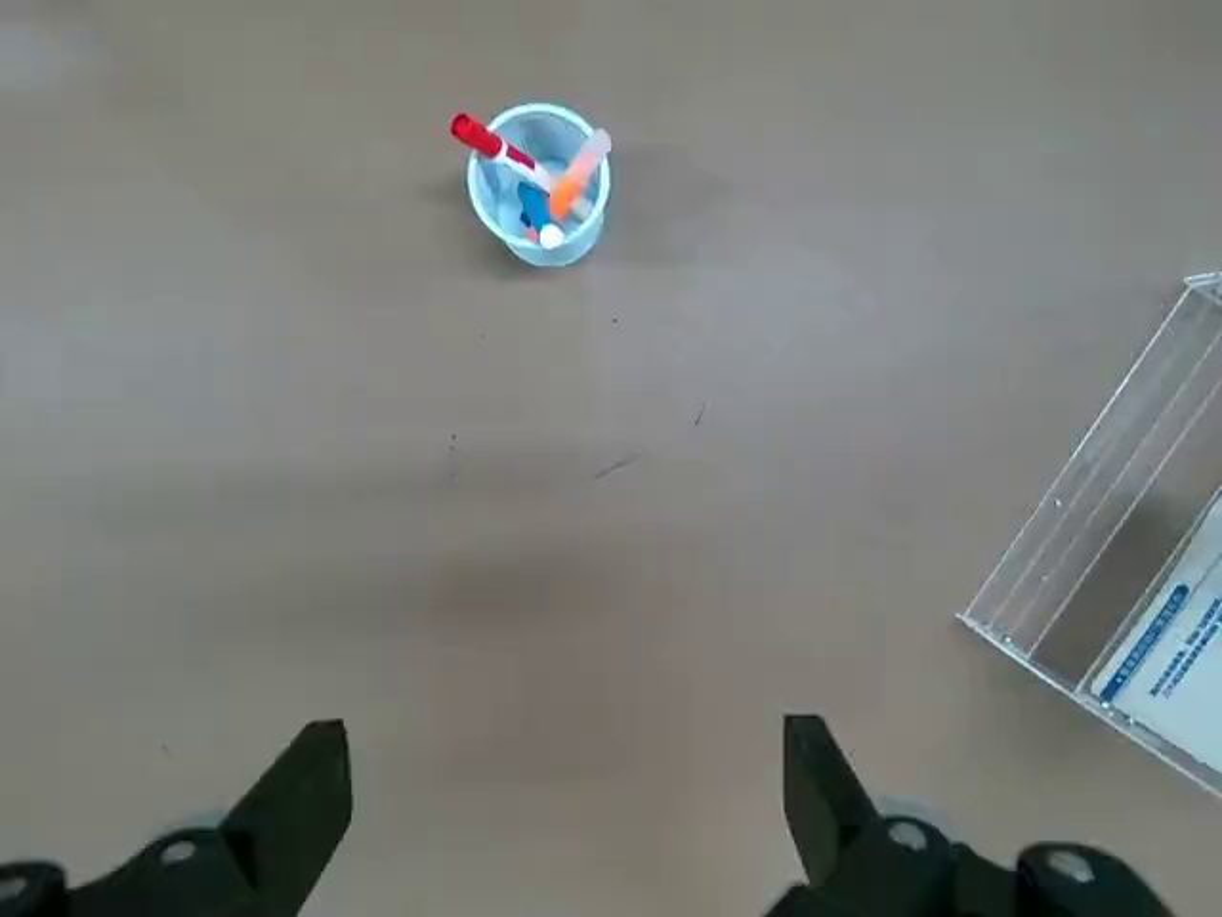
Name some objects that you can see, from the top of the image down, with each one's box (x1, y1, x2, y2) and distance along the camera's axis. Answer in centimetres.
light blue cup: [466, 103, 611, 267], 48.8 cm
red marker: [451, 113, 590, 220], 44.0 cm
orange marker: [548, 128, 611, 222], 48.4 cm
blue marker: [517, 181, 563, 250], 50.3 cm
clear plastic box: [959, 273, 1222, 795], 57.9 cm
white paper card: [1090, 499, 1222, 770], 46.8 cm

